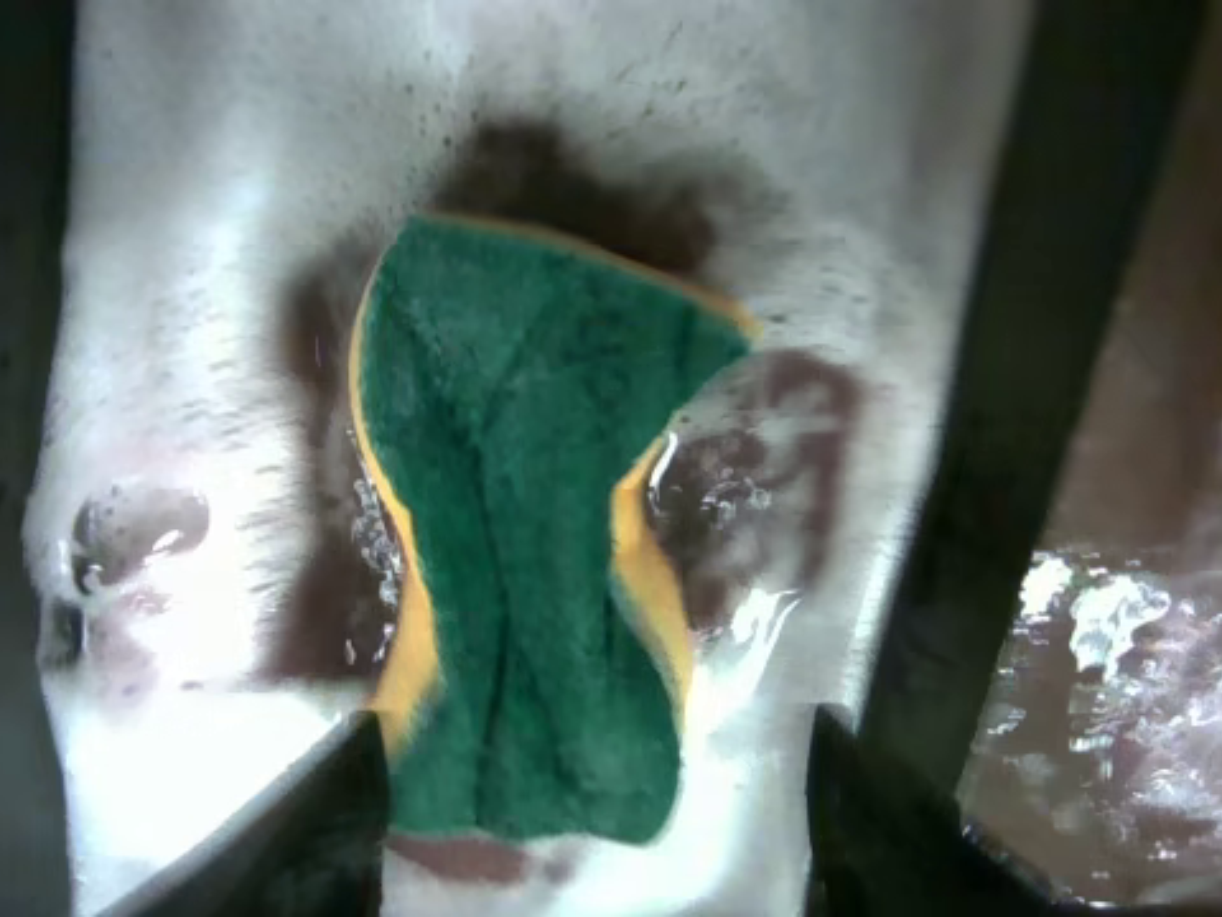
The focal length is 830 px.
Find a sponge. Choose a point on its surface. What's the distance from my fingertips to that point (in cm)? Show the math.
Where the fingertips would meet: pixel (596, 753), depth ~ 9.5 cm
Sponge: pixel (535, 347), depth ~ 13.5 cm
Ahead = object depth - fingertip depth = 13.5 - 9.5 = 4.0 cm
Right of the fingertips ~ -1.0 cm
Down from the fingertips ~ -5.2 cm
Straight-line distance = sqrt(ahead**2 + right**2 + down**2) = sqrt(4.0**2 + (-1.0)**2 + (-5.2)**2) = 6.6 cm
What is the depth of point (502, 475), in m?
0.139
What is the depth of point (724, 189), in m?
0.165
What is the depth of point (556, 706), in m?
0.150
